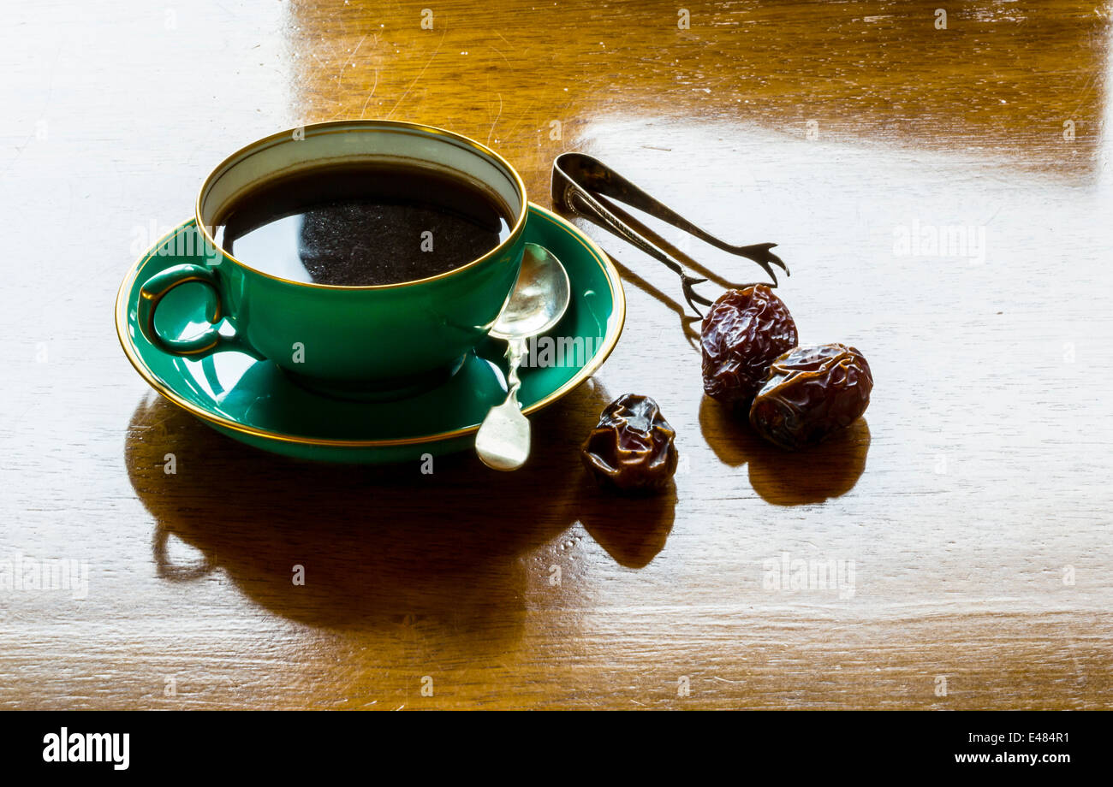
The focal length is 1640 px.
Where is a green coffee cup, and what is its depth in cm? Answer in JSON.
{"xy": [348, 314], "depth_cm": 42.3}
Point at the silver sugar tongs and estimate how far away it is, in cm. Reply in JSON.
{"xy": [619, 189], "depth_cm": 55.3}
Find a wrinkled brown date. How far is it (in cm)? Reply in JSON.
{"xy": [744, 342], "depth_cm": 46.0}
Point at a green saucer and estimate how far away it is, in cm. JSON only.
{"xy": [360, 423], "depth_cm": 44.6}
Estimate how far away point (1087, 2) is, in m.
0.69
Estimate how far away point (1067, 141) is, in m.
0.59
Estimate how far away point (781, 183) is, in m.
0.56
